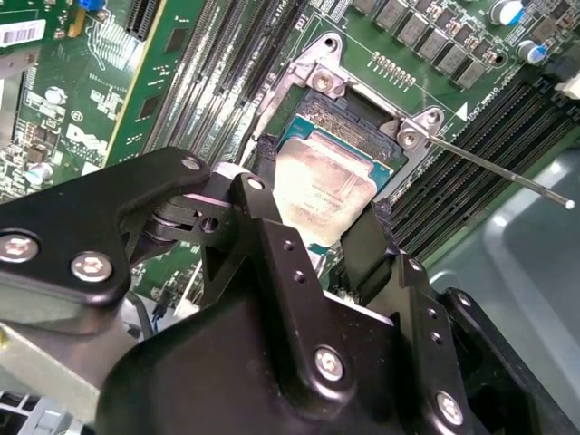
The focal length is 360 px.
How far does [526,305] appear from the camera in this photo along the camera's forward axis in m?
0.152

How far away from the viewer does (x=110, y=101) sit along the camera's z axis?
162 millimetres

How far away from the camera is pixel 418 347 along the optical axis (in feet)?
0.256

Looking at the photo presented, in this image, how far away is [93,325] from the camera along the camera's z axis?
0.198ft

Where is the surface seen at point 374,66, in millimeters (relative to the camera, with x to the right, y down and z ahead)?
(36, -62, 148)

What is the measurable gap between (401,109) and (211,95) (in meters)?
0.083

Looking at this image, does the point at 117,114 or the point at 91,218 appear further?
the point at 117,114

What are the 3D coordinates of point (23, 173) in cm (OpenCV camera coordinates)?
(-13.9, -2.2, 18.6)

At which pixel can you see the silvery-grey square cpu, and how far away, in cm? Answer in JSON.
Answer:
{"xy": [330, 191], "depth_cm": 14.2}

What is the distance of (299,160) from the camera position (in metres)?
0.136

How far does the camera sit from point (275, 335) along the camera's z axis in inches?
2.65

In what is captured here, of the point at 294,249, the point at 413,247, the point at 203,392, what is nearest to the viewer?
the point at 203,392

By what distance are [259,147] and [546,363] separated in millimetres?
135

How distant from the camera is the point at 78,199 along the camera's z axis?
0.073 m

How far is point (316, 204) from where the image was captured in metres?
0.145

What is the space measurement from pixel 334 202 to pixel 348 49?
6.2 cm

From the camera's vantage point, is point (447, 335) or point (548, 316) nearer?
point (447, 335)

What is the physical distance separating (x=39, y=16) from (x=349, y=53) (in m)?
0.109
